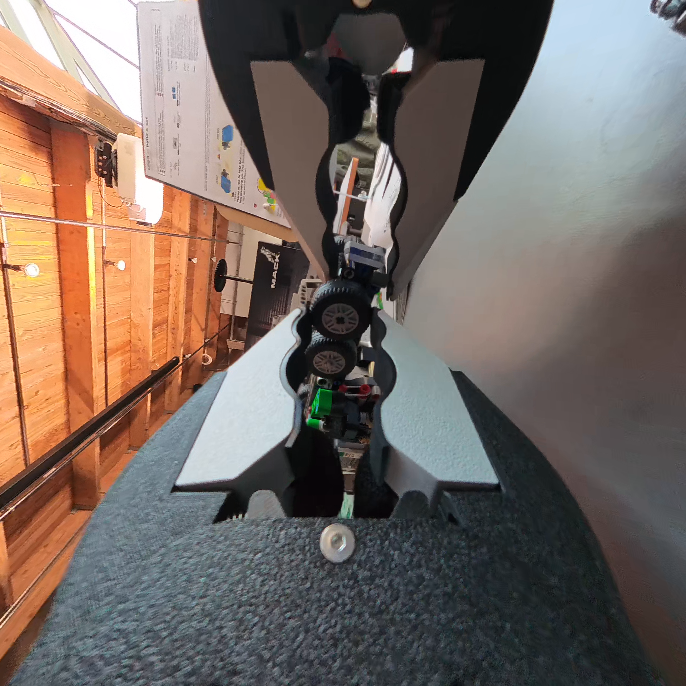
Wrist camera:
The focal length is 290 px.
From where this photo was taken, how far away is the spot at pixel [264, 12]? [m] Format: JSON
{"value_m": 0.081}
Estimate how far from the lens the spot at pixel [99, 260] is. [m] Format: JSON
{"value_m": 3.624}
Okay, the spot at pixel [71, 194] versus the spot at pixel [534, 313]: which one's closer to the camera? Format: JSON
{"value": "spot at pixel [534, 313]"}
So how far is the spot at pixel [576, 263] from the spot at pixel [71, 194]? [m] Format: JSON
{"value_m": 4.245}
